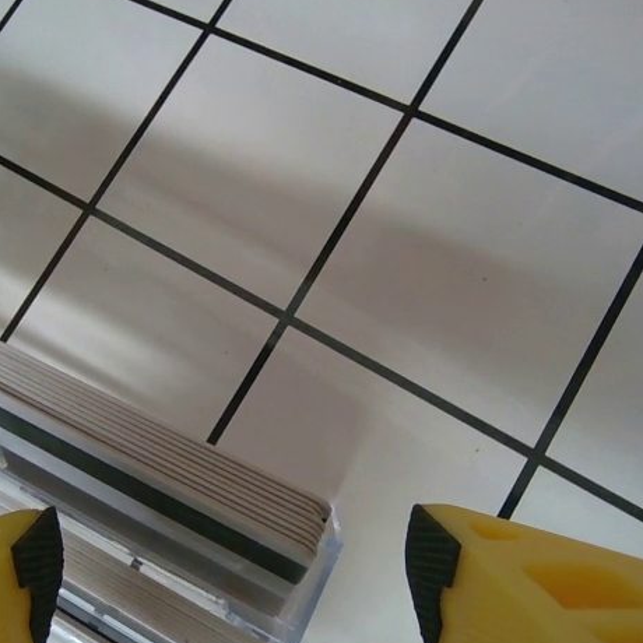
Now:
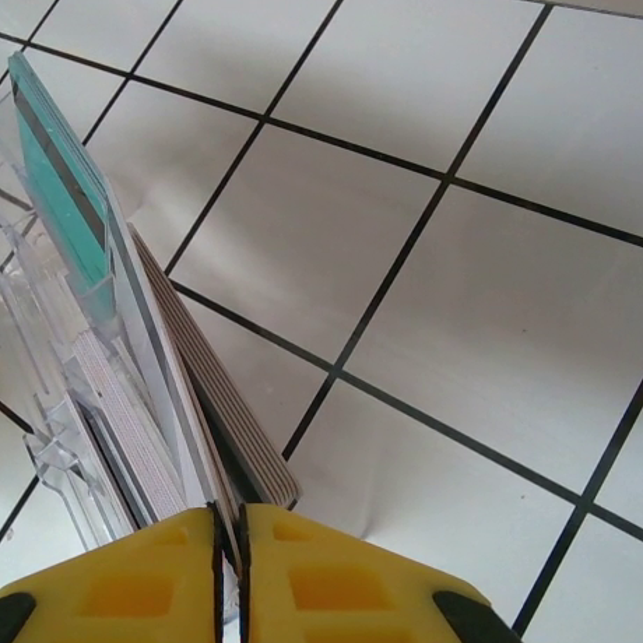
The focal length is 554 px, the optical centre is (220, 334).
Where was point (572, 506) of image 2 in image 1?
[525, 459]
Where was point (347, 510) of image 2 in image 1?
[302, 468]
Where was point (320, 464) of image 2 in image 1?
[274, 420]
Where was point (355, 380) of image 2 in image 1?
[310, 330]
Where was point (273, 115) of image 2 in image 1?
[222, 31]
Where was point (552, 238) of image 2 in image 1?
[515, 187]
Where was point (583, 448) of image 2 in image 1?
[538, 401]
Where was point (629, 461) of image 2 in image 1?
[579, 414]
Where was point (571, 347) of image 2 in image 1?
[529, 300]
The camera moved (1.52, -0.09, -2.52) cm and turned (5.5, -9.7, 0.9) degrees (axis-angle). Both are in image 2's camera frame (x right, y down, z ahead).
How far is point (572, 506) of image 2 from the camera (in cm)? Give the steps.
In image 1: (525, 459)
Lens distortion: small
Corrected for the turn = (525, 459) rotated by (-5.5, 9.7, -0.9) degrees = (676, 529)
Parallax in x = 676 − 572 = 104 px
Pixels from centre = 676 − 220 = 456 px
Depth = (focal length × move right − pixels from centre × move ahead) ÷ parallax = (554 × 1.52 − 456 × (-2.52)) ÷ 104 = (842.08 − (-1149.12)) ÷ 104 = 1991.2 ÷ 104 = 19.1 cm
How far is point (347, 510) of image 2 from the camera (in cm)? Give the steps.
In image 1: (302, 468)
Lens distortion: small
Corrected for the turn = (302, 468) rotated by (-5.5, 9.7, -0.9) degrees = (408, 531)
Parallax in x = 408 − 347 = 61 px
Pixels from centre = 408 − 220 = 188 px
Depth = (focal length × move right − pixels from centre × move ahead) ÷ parallax = (554 × 1.52 − 188 × (-2.52)) ÷ 61 = (842.08 − (-473.76)) ÷ 61 = 1315.84 ÷ 61 = 21.6 cm
